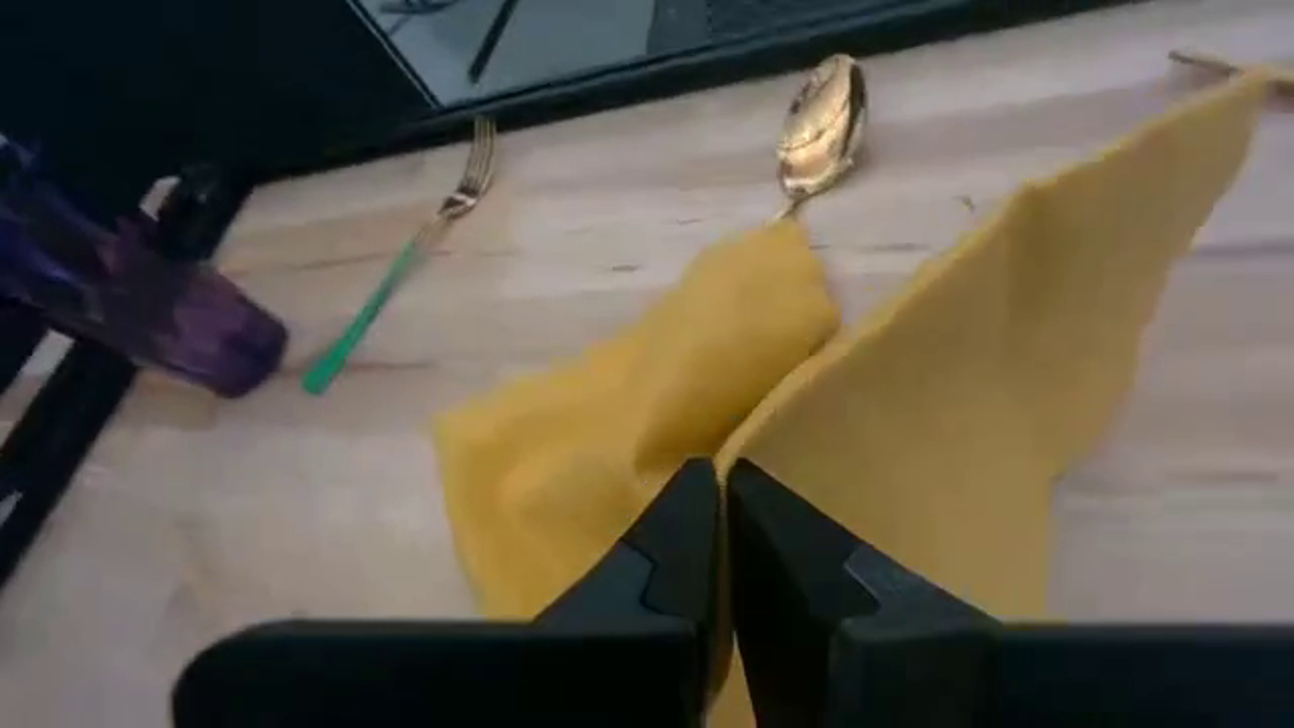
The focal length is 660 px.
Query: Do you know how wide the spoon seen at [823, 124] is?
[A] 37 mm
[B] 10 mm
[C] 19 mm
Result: [A] 37 mm
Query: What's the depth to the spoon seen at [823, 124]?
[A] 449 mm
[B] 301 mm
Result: [B] 301 mm
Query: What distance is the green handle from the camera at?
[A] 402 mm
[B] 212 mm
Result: [A] 402 mm
